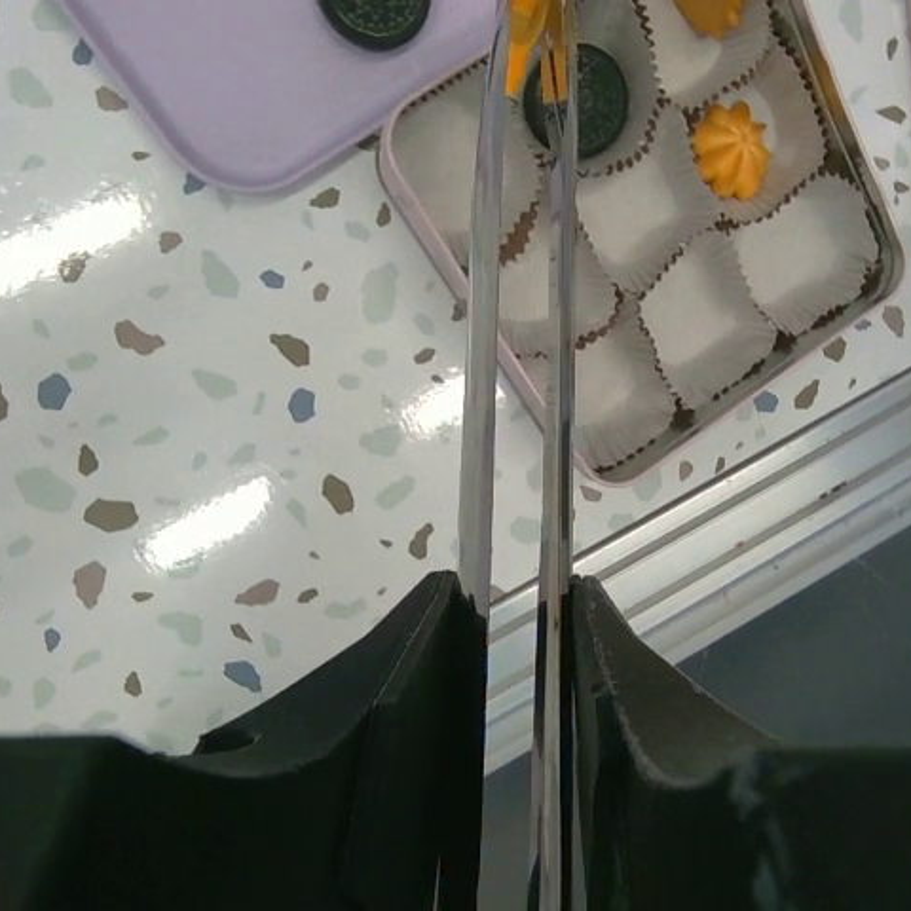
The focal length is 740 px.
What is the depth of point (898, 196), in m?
0.395
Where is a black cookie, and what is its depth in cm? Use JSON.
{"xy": [602, 80], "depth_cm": 32.0}
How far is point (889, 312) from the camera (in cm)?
41.2
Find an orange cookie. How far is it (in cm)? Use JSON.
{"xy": [727, 141], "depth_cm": 34.0}
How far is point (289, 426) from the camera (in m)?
0.339
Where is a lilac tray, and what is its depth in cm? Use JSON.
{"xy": [247, 86], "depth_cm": 29.8}
